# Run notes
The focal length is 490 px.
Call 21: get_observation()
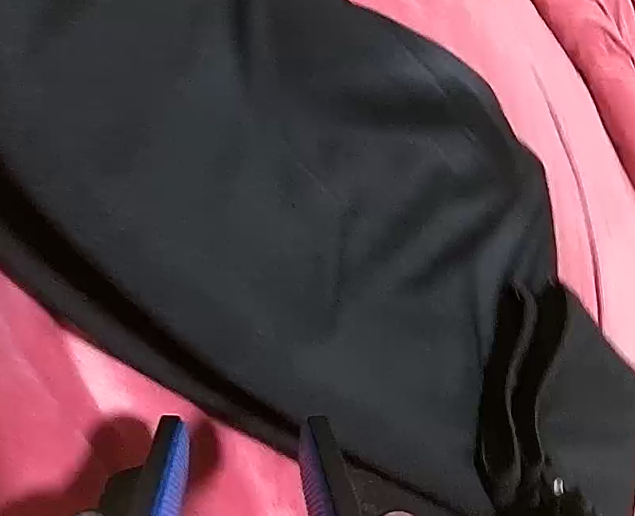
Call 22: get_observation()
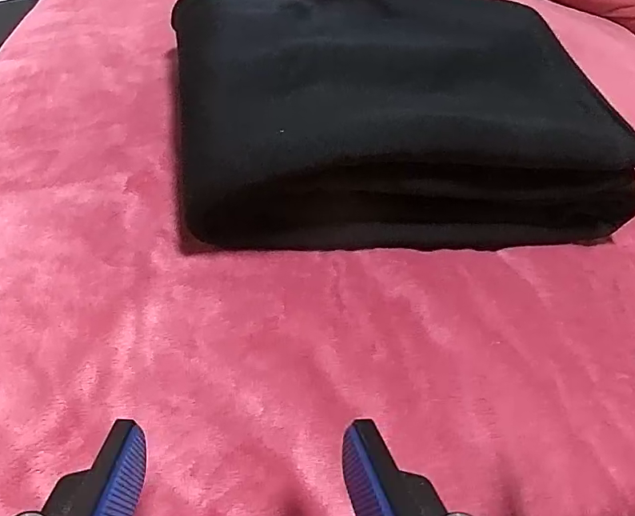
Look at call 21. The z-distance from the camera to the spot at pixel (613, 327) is 22.0 inches.
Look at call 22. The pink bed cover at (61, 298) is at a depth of 8.2 inches.
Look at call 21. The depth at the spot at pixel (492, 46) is 20.0 inches.
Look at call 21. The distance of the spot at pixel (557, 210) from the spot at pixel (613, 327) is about 8.4 inches.
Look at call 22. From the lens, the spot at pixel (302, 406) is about 7.7 inches away.
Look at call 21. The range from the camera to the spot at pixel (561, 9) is 40.2 inches.
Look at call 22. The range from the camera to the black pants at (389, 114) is 9.4 inches.
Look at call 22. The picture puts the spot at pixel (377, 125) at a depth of 9.2 inches.
